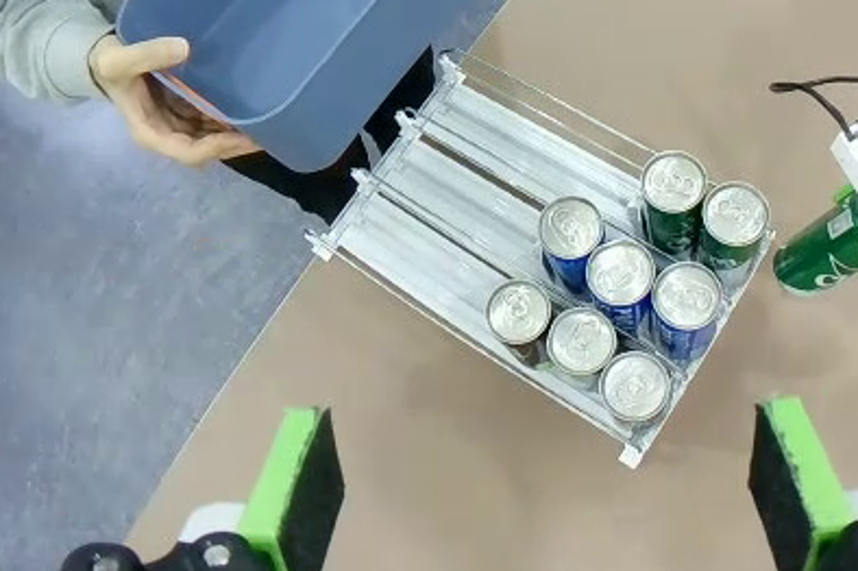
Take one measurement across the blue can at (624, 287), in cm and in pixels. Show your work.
True size ~ 4.7 cm
Opposite edges: (587, 281), (649, 291)
Apparent size = sqrt((649 - 587)**2 + (291 - 281)**2) = 63 px
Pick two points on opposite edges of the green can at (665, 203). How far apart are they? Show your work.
True size ~ 4.3 cm
Opposite edges: (643, 200), (699, 208)
Apparent size = sqrt((699 - 643)**2 + (208 - 200)**2) = 57 px
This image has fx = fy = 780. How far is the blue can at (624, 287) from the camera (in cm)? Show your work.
Depth = focal length * true size / apparent size = 780 * 4.7 / 63 = 58.2 cm
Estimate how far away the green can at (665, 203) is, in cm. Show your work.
Depth = focal length * true size / apparent size = 780 * 4.3 / 57 = 58.8 cm
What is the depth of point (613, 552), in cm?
62.4
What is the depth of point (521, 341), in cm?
58.4
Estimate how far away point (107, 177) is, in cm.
191.6
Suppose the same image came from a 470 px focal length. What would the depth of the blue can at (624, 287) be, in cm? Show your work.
Depth = focal length * true size / apparent size = 470 * 4.7 / 63 = 35.1 cm
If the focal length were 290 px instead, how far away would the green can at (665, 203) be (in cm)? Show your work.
Depth = focal length * true size / apparent size = 290 * 4.3 / 57 = 21.9 cm
